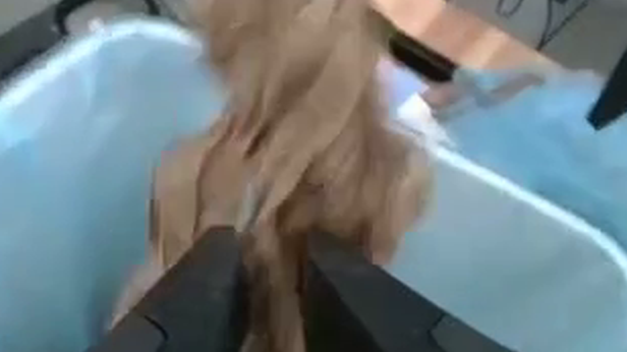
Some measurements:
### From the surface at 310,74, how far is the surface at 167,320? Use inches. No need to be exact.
approximately 2 inches

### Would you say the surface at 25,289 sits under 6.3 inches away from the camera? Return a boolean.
false

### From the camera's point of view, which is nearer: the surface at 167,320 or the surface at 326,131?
the surface at 167,320

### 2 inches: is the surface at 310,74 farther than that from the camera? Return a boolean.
true

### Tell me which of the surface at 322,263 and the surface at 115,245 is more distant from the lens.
the surface at 115,245

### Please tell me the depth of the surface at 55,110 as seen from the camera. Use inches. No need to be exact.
approximately 9 inches

